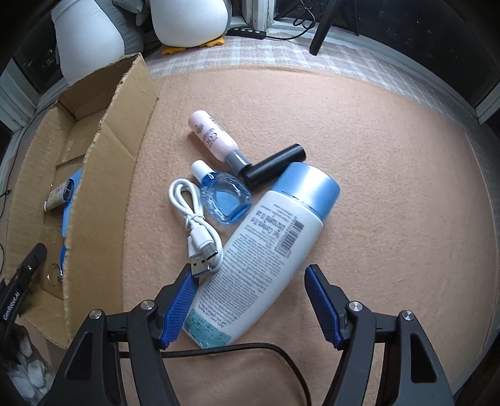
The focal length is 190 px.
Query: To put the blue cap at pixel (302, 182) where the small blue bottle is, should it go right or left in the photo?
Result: left
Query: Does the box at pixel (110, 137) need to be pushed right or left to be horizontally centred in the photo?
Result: right
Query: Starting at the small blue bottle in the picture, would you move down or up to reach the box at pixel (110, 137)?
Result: up
